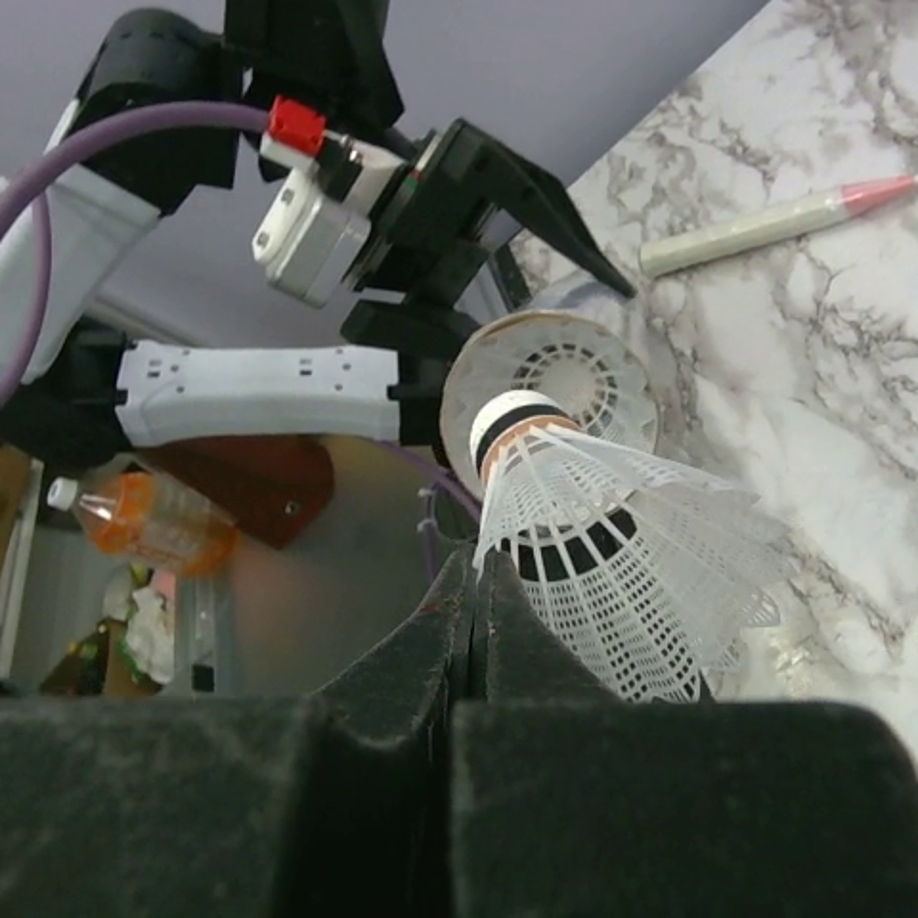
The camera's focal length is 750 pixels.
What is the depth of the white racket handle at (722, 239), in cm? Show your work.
Real size ≈ 15.7 cm
Opposite edges: (642, 264), (843, 203)
Size in the image = sqrt((843 - 642)^2 + (264 - 203)^2) = 210 px
Depth = focal length * real size / size in the image = 750 * 15.7 / 210 = 56.1 cm
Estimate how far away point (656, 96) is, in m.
0.752
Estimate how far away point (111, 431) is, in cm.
51.7
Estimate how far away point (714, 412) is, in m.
0.548
